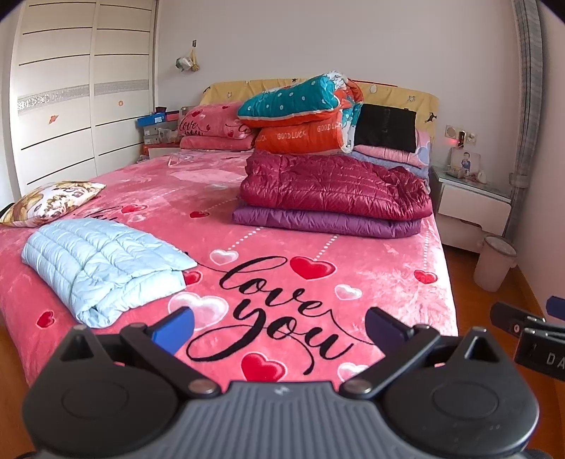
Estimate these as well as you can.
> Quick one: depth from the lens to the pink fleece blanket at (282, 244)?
56.4 centimetres
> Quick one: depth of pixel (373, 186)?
59.9 centimetres
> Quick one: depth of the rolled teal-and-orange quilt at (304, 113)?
117.9 centimetres
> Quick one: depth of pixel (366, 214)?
59.2 centimetres
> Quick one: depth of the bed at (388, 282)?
45.7 centimetres
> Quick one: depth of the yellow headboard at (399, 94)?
140.6 centimetres
